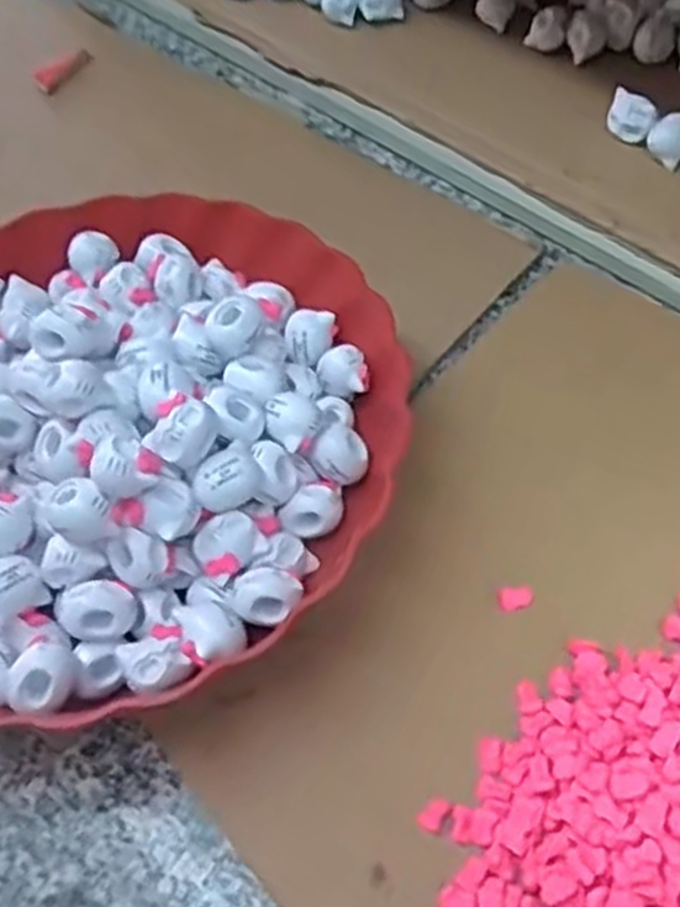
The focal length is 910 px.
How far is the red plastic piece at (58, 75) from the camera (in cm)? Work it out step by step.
Opposite edges: (38, 88), (83, 48)
Real size: about 3.7 cm
Apparent size = sqrt((83 - 38)^2 + (88 - 48)^2) = 60 px
Depth = focal length * real size / apparent size = 910 * 3.7 / 60 = 56.1 cm
